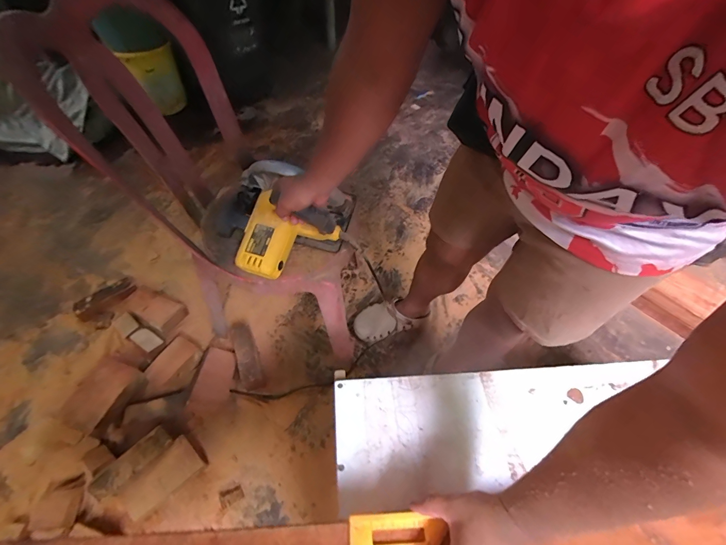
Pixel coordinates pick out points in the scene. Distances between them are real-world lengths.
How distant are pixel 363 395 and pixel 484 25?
49.3cm

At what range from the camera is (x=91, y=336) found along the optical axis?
1.14m

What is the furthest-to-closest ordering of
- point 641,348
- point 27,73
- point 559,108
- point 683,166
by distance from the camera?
1. point 641,348
2. point 27,73
3. point 559,108
4. point 683,166

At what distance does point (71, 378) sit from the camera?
104.7 centimetres

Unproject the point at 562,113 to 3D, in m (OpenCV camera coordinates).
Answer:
(0.128, -0.102, 0.214)

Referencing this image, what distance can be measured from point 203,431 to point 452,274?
33.76 inches

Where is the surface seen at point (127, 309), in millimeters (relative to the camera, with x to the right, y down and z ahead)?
(-809, 128, 1144)

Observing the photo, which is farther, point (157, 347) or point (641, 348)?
point (641, 348)

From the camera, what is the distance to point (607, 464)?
283mm

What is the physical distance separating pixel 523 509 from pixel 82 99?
2.60 meters

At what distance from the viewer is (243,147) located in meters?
1.77

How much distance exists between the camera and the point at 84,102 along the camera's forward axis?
6.155 feet

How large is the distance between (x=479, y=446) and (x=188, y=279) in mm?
1245

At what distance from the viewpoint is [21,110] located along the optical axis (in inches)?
70.42

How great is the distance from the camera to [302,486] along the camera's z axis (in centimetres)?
91.2

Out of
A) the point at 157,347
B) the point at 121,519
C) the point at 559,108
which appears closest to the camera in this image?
the point at 559,108

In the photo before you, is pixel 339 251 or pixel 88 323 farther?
pixel 88 323

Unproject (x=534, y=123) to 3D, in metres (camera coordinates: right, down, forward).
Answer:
(0.122, -0.106, 0.237)

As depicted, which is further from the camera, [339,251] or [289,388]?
[289,388]

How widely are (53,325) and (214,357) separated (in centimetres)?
63.9

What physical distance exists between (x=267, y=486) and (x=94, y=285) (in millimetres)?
965

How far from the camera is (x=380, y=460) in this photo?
1.612ft

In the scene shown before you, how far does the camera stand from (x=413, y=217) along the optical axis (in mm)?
1562
